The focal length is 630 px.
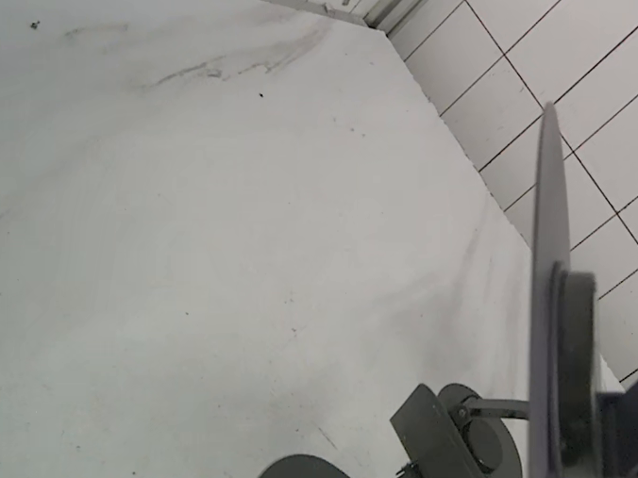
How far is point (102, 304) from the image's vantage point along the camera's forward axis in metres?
0.297

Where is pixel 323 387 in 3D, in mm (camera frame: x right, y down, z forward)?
(7, 68, 342)

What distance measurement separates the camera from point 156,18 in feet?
1.375

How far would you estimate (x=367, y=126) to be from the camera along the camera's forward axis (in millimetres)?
522

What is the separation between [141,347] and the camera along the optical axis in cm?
29.7

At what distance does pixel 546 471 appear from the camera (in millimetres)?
83

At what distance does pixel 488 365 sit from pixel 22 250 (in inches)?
11.29

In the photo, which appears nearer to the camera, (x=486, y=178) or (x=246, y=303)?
(x=246, y=303)

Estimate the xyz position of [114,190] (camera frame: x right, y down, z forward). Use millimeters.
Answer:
(-87, -23, 330)

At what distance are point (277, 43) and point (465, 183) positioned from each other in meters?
0.204

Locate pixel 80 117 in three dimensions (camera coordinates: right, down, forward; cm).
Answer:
(-10.5, -5.6, 34.1)

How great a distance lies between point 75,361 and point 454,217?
0.325 m

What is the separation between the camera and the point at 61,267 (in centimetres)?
29.5

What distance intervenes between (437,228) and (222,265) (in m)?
0.209

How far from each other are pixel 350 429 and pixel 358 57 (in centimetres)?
34.8

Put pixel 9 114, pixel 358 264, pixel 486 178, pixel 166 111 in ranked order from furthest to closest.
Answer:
pixel 486 178
pixel 358 264
pixel 166 111
pixel 9 114

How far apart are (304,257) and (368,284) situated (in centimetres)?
4.7

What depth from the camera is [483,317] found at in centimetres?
47.6

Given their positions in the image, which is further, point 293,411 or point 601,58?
point 601,58

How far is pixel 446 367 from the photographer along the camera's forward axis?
1.351 feet

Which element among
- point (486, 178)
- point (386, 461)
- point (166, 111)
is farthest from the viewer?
point (486, 178)

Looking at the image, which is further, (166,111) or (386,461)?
(166,111)

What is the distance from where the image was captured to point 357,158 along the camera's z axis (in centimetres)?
48.0
